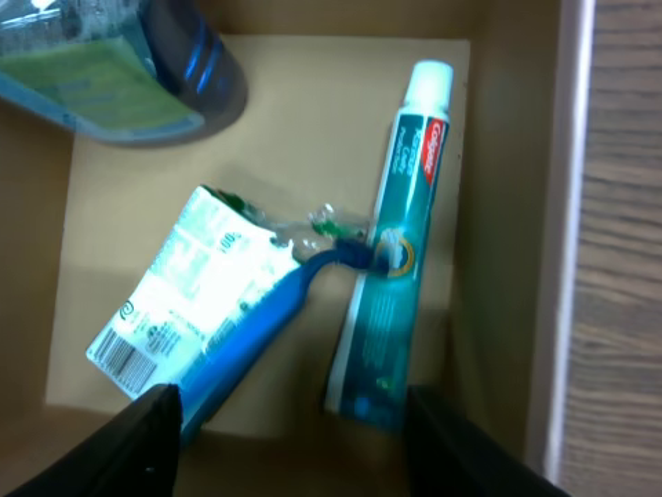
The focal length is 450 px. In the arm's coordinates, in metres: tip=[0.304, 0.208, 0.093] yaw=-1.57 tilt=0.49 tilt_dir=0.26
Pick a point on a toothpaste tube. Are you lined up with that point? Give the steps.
Toothpaste tube: pixel (368, 366)
Spot straight below the gripper: (315, 336)
Gap right in the image ≈ 0.022 m
Gap up in the image ≈ -0.008 m
Image right, in the arm's axes = (cos(yaw), sin(yaw)) = (cos(-1.57), sin(-1.57)) = (0.001, -1.000)
Image up, in the arm's axes = (-sin(yaw), cos(yaw)) = (1.000, 0.001)
Move = gap right × image right + gap up × image up = 0.022 × (0.001, -1.000) + (-0.008) × (1.000, 0.001) = (-0.008, -0.022) m
Goal = tip + move = (0.304, 0.208) + (-0.008, -0.022) = (0.296, 0.186) m
Distance to move = √((-0.008)² + (-0.022)²) = 0.023 m
Lined up (within 0.02 m)? 0.023 ≥ 0.02, so no
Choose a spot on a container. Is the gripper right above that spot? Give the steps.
Container: pixel (19, 213)
Spot straight below the gripper: (315, 336)
Gap right in the image ≈ -0.122 m
Gap up in the image ≈ 0.051 m
Image right, in the arm's axes = (cos(yaw), sin(yaw)) = (cos(-1.57), sin(-1.57)) = (0.001, -1.000)
Image up, in the arm's axes = (-sin(yaw), cos(yaw)) = (1.000, 0.001)
Move = gap right × image right + gap up × image up = -0.122 × (0.001, -1.000) + 0.051 × (1.000, 0.001) = (0.051, 0.122) m
Goal = tip + move = (0.304, 0.208) + (0.051, 0.122) = (0.355, 0.330) m
Distance to move = √(0.051² + 0.122²) = 0.132 m
Lined up (within 0.02 m)? 0.132 ≥ 0.02, so no
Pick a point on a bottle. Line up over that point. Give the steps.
Bottle: pixel (117, 66)
Spot straight below the gripper: (315, 336)
Gap right in the image ≈ -0.054 m
Gap up in the image ≈ 0.088 m
Image right, in the arm's axes = (cos(yaw), sin(yaw)) = (cos(-1.57), sin(-1.57)) = (0.001, -1.000)
Image up, in the arm's axes = (-sin(yaw), cos(yaw)) = (1.000, 0.001)
Move = gap right × image right + gap up × image up = -0.054 × (0.001, -1.000) + 0.088 × (1.000, 0.001) = (0.088, 0.054) m
Goal = tip + move = (0.304, 0.208) + (0.088, 0.054) = (0.392, 0.262) m
Distance to move = √(0.088² + 0.054²) = 0.103 m
Lined up already (within 0.02 m)? 0.103 ≥ 0.02, so no
